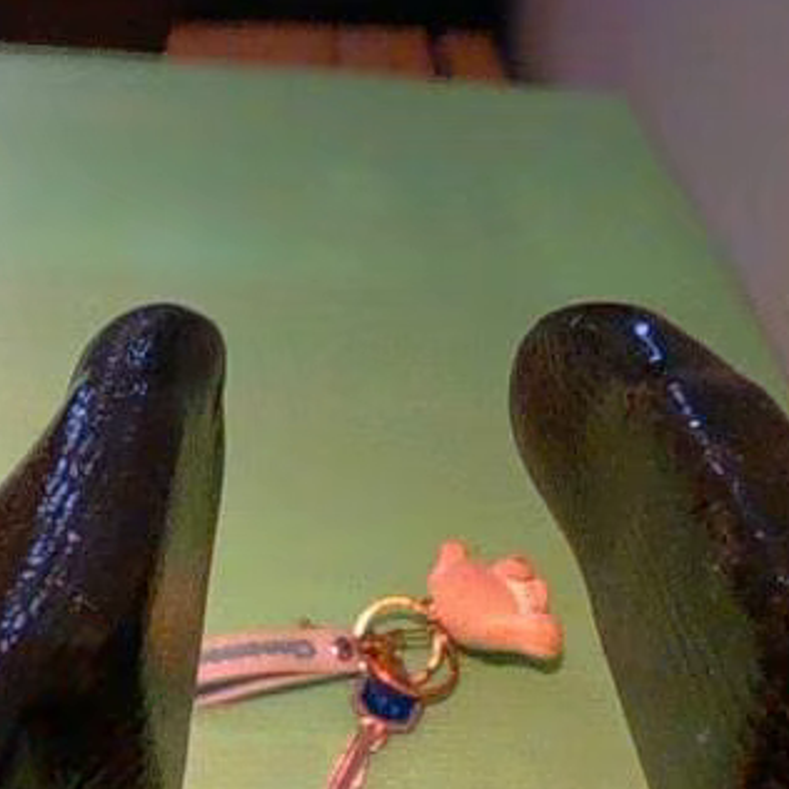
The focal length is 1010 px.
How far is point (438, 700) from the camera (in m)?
0.29
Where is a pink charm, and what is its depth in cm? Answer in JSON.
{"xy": [493, 605], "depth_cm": 29.9}
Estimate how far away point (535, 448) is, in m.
0.10
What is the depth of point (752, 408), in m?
0.08
